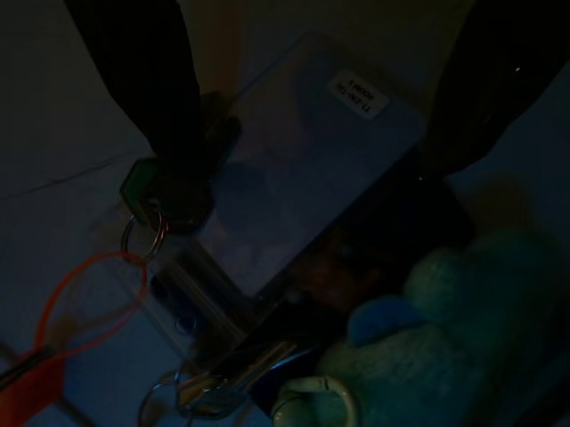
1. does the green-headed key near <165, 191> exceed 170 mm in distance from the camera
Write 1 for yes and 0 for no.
0
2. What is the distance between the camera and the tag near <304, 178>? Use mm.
106 mm.
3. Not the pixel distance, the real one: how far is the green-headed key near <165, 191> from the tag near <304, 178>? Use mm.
41 mm.
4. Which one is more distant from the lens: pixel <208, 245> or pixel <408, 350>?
Pixel <208, 245>.
